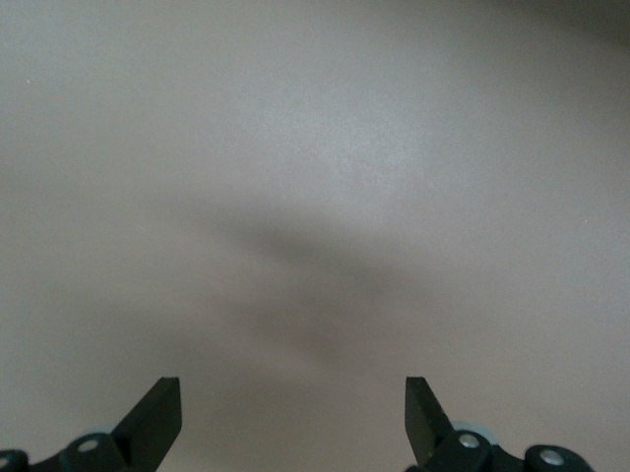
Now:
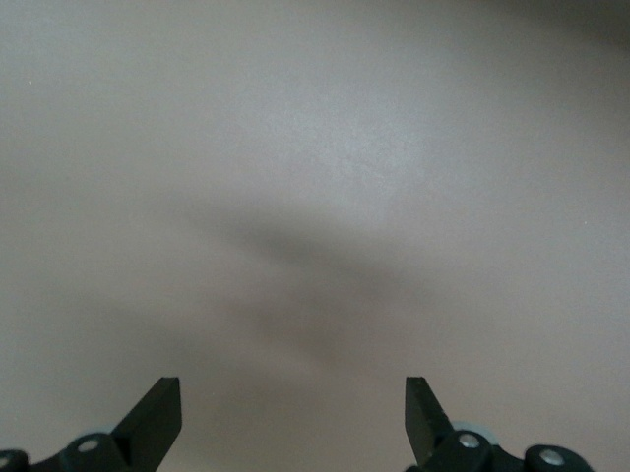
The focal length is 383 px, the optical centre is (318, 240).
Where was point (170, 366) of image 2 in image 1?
[170, 366]
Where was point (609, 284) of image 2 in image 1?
[610, 283]
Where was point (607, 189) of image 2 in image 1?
[608, 187]
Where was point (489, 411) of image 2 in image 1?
[490, 411]
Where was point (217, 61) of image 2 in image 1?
[216, 60]
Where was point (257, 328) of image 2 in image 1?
[256, 328]
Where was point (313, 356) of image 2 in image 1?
[313, 356]
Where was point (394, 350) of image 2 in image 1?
[394, 350]
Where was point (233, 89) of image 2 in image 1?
[232, 88]
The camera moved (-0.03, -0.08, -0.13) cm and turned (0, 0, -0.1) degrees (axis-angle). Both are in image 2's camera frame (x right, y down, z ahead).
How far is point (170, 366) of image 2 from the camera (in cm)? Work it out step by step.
Same point in image 1: (170, 366)
Lens distortion: small
Without the rotation = (170, 366) rotated by (0, 0, 0.1) degrees = (170, 366)
Shift in x = 170 - 170 = 0 px, too small to triangulate
Depth ≈ 41.6 cm
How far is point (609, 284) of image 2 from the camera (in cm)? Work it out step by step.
Same point in image 1: (610, 283)
Lens distortion: small
Without the rotation = (610, 283) rotated by (0, 0, 0.1) degrees = (610, 284)
Shift in x = 610 - 609 = 1 px, too small to triangulate
Depth ≈ 38.1 cm
